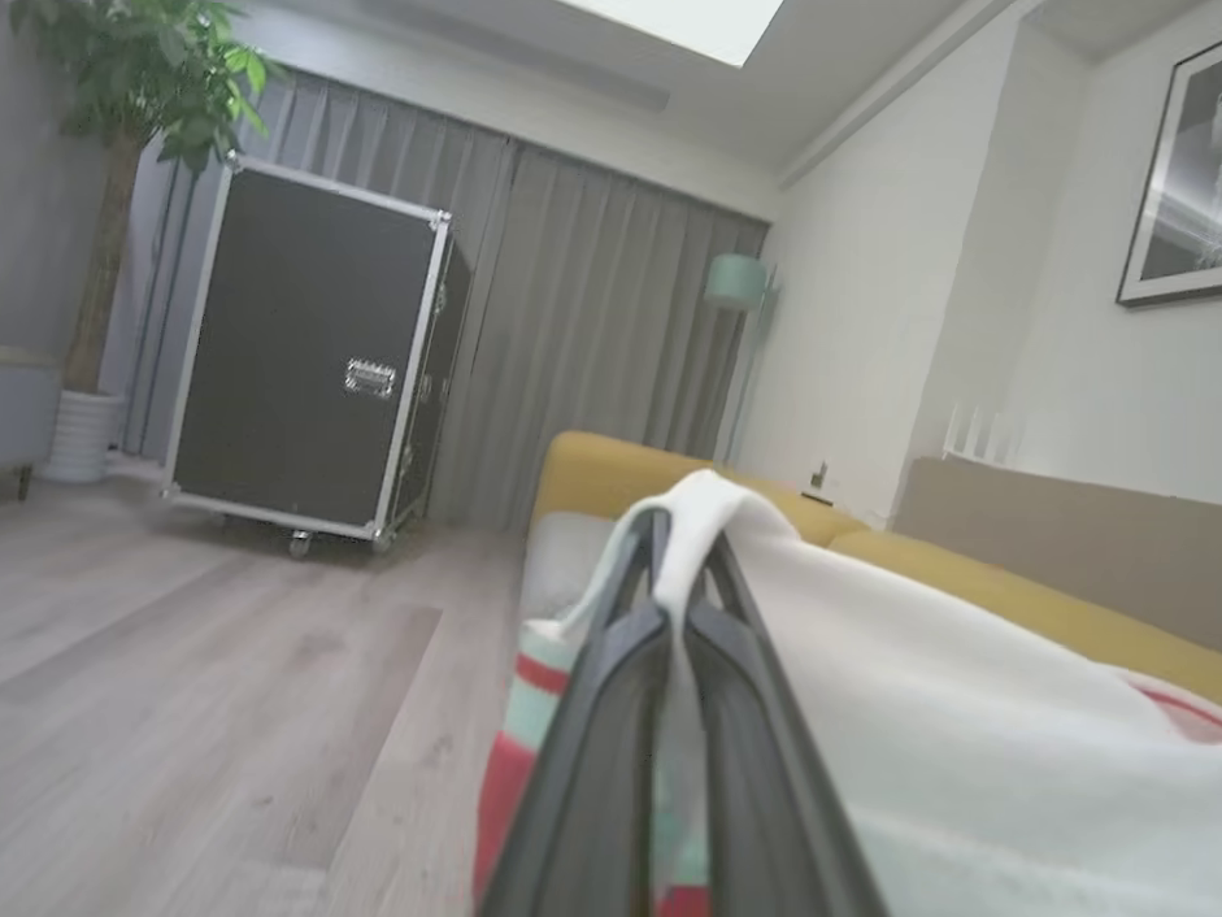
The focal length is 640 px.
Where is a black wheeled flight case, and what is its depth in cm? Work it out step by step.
Location: (309, 359)
Endpoints: (287, 526), (356, 188)
Size in pixels = sqrt((356 - 287)^2 + (526 - 188)^2) = 345 px
Physical size: about 117.7 cm
Depth = focal length * physical size / size in pixels = 640 * 117.7 / 345 = 218.3 cm
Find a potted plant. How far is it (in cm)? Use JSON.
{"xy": [139, 73], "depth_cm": 216.4}
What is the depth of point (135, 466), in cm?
281.3
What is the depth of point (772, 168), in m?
3.510
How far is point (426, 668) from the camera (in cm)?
168.0
